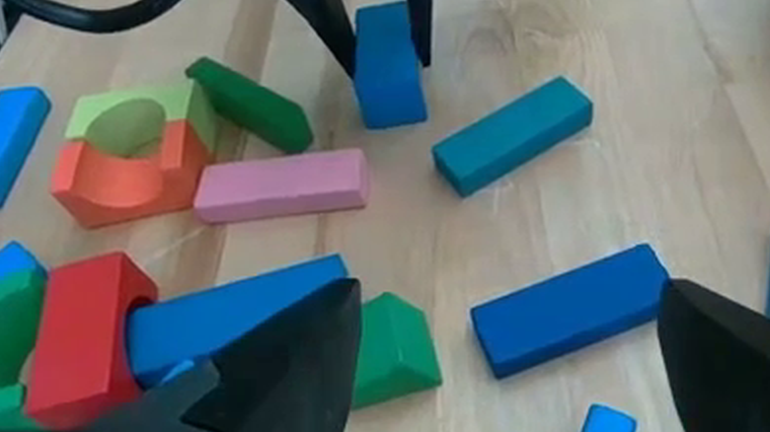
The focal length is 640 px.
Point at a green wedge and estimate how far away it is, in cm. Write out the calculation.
Pixel: (389, 342)
Edges: (372, 300), (400, 396)
Span in pixels = √((400 - 372)² + (396 - 300)²) = 100 px
True span ≈ 3.5 cm
Distance = focal length · true span / span in pixels = 640 · 3.5 / 100 = 22.4 cm
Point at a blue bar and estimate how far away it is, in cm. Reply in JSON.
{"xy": [567, 308], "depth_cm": 22.8}
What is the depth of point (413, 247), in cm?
26.8
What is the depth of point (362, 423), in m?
0.23
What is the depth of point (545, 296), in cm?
23.1
